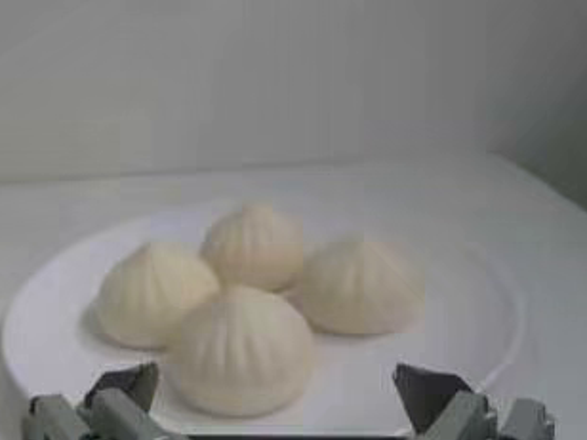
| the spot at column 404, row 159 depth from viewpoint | 755 millimetres |
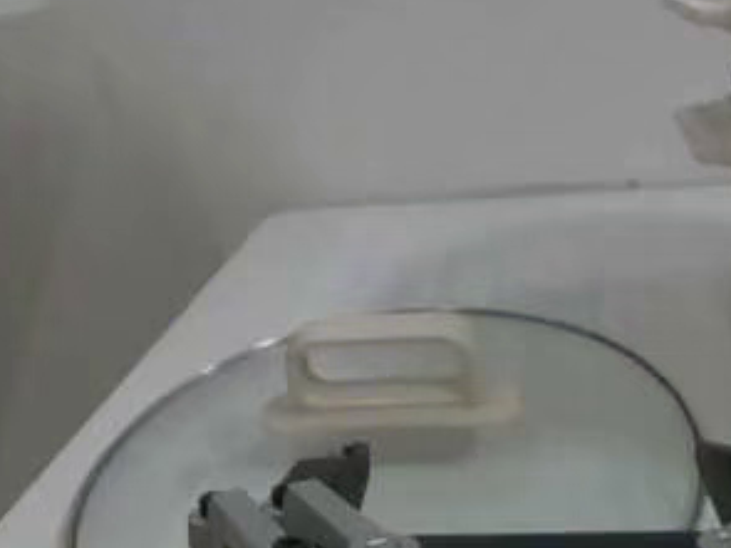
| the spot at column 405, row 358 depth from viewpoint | 363 millimetres |
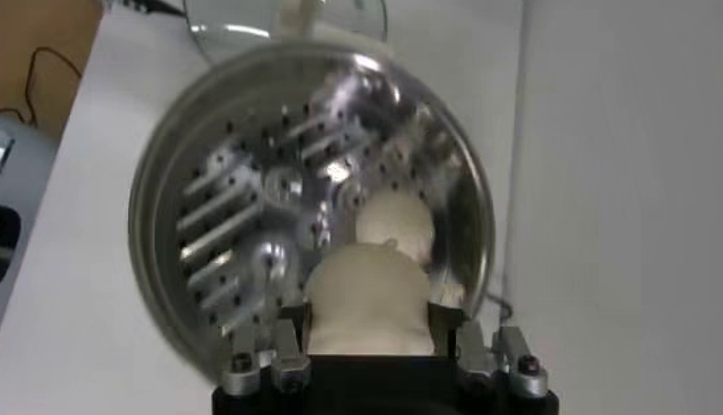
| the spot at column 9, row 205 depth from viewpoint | 887 millimetres |
